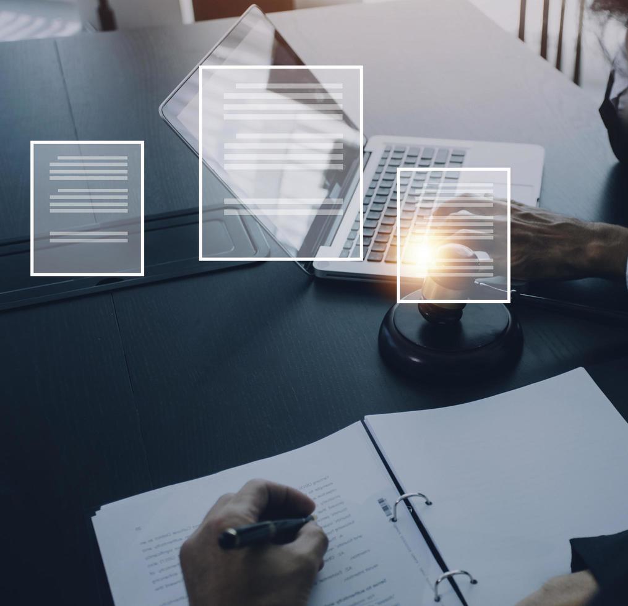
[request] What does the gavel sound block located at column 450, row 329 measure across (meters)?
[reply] 0.119 m
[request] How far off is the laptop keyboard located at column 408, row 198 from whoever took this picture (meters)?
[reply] 1.149 m
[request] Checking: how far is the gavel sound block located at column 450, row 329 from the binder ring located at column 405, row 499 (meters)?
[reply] 0.178 m
